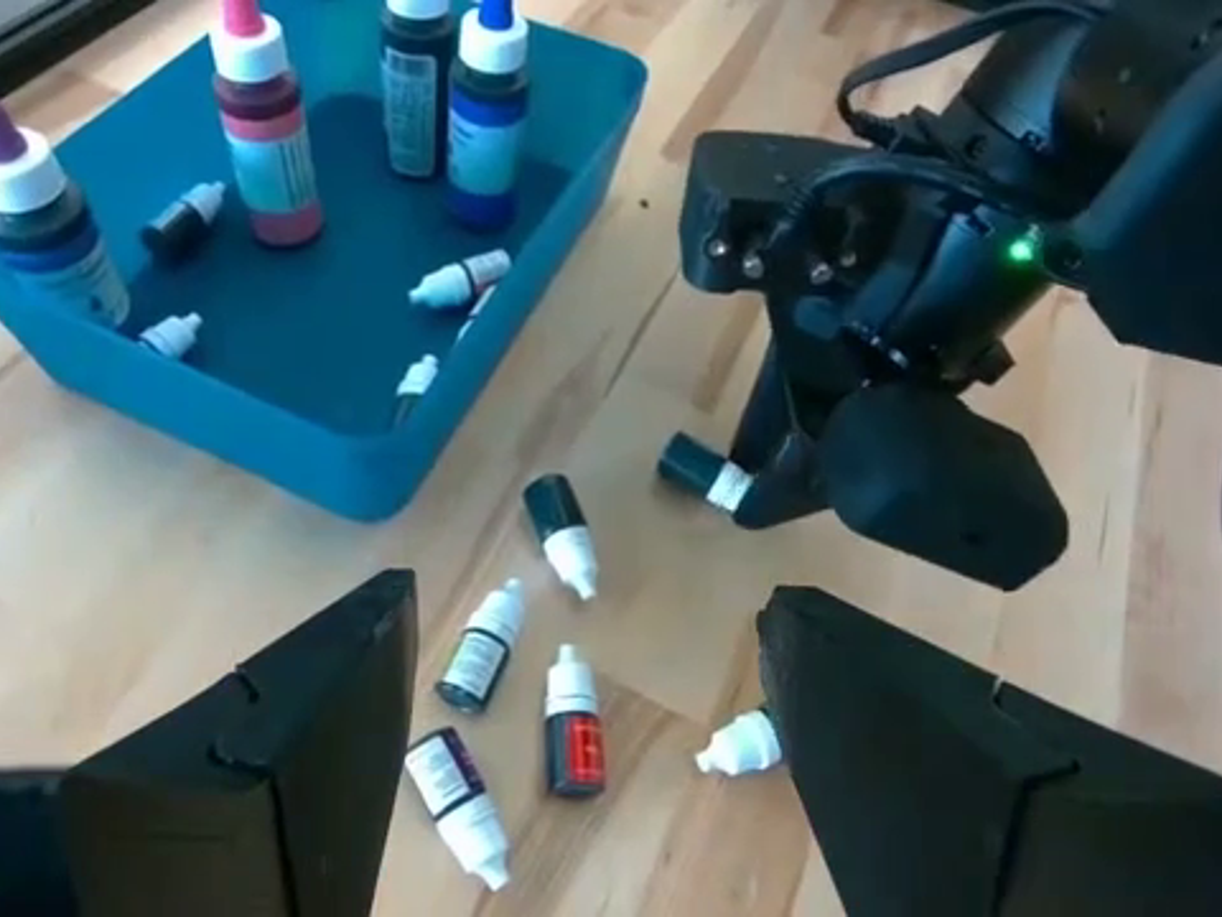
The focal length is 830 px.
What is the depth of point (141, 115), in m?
0.370
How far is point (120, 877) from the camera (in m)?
0.038
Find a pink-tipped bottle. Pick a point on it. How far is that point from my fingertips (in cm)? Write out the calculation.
Where the fingertips would meet: pixel (598, 611), depth ≈ 11.0 cm
Pink-tipped bottle: pixel (255, 85), depth ≈ 33.6 cm
Ahead = object depth - fingertip depth = 33.6 - 11.0 = 22.6 cm
Right of the fingertips ≈ -11.9 cm
Down from the fingertips ≈ -17.6 cm
Total distance = √(ahead² + right² + down²) = √(22.6² + (-11.9)² + (-17.6)²) = 31.0 cm
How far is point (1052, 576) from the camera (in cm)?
34.3
